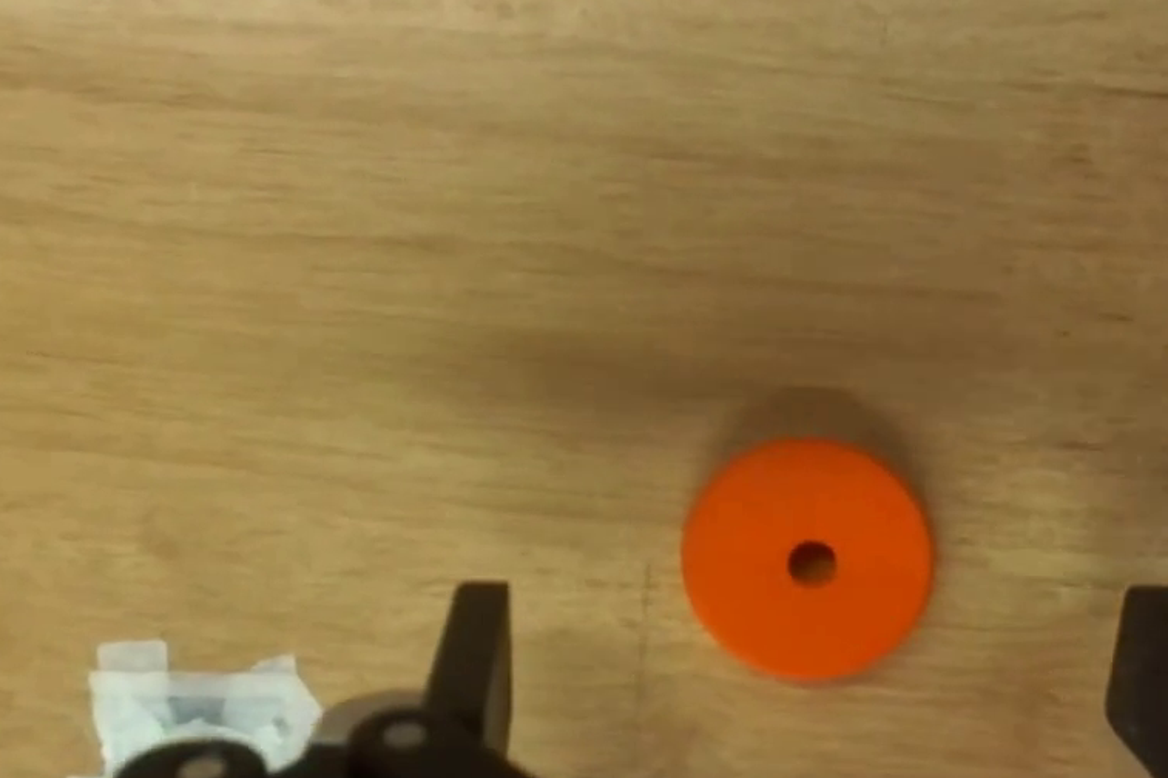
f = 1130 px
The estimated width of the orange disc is 0.037 m.
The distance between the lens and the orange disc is 0.168 m.
